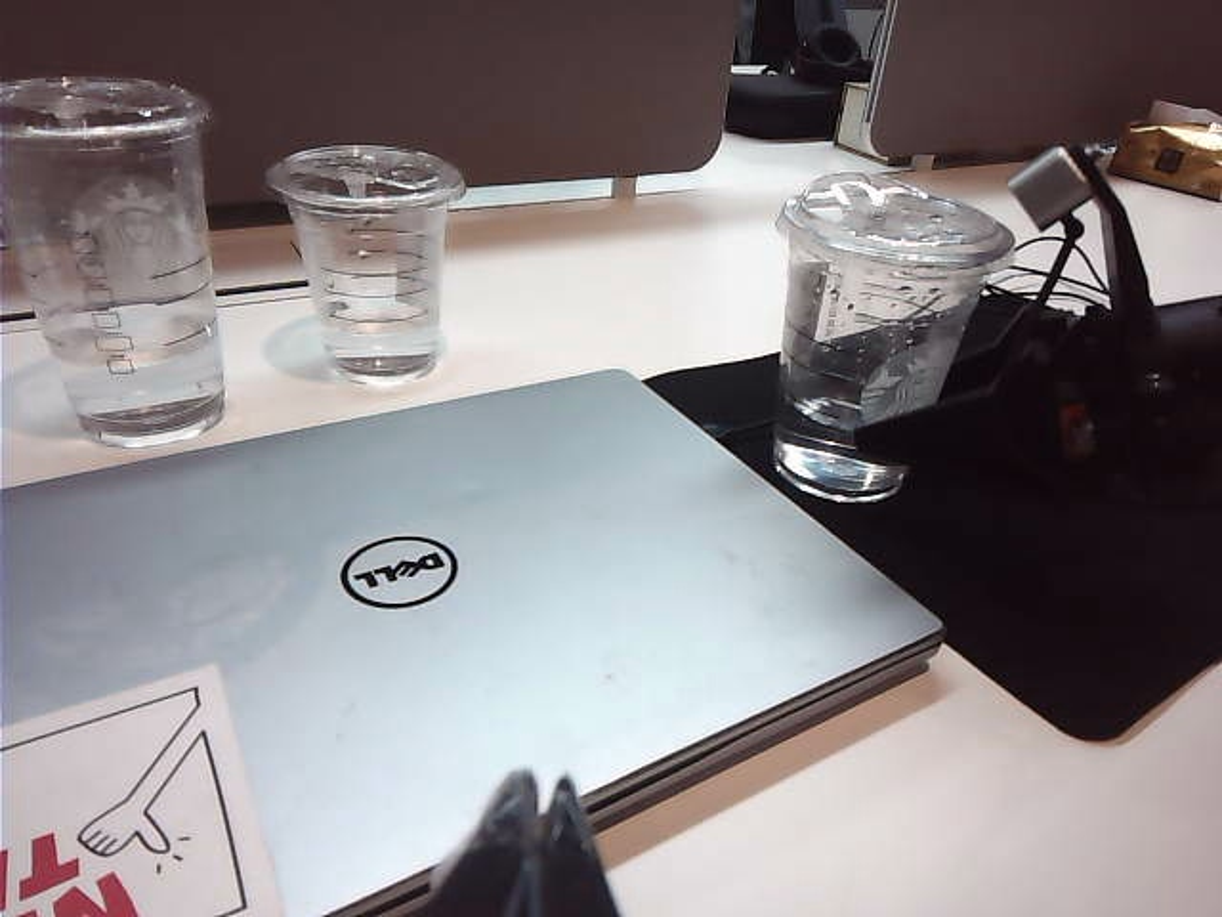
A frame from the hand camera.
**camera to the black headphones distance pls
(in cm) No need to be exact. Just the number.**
113

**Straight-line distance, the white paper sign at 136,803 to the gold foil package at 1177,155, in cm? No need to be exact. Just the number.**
118

